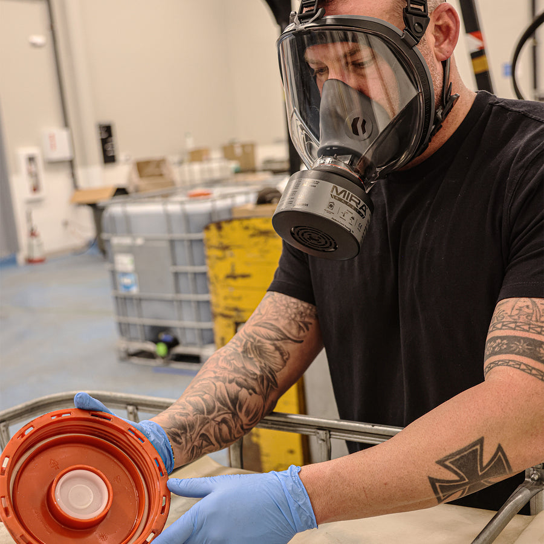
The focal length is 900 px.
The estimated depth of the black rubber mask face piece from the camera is 106.3 cm.
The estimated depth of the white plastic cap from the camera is 92.1 cm.
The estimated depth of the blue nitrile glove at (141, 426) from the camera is 105.5 cm.
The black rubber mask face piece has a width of 16.2 cm.
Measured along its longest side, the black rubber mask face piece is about 28.0 cm.
